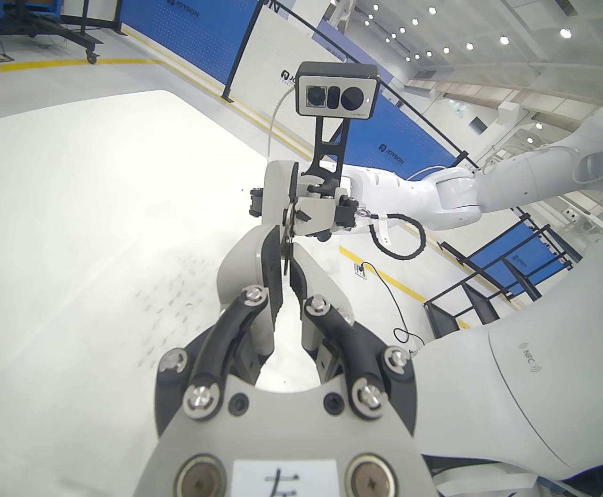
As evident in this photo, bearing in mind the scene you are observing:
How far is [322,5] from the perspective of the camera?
356.9 cm

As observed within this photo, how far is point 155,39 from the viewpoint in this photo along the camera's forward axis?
2632 millimetres

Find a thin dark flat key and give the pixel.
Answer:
[286,257]

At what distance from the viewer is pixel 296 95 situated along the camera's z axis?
186mm

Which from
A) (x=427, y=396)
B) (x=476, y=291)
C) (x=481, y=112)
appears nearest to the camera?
(x=427, y=396)

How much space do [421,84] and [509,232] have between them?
3.876 m

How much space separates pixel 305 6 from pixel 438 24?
2.860 metres

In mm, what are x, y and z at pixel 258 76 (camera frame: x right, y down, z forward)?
(-443, -2173, 2755)

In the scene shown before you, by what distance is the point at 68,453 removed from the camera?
5.51 inches

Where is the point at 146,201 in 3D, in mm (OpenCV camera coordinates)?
(-214, -69, 319)

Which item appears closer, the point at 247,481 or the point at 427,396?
the point at 247,481

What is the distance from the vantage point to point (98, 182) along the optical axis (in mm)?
294

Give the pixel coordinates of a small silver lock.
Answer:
[287,214]

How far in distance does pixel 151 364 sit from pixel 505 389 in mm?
424

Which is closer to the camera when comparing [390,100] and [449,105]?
[390,100]

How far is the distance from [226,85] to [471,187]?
3419 millimetres

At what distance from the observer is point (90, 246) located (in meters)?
0.238

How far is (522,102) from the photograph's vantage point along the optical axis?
3.759 metres

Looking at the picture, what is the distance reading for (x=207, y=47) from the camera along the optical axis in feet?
8.636
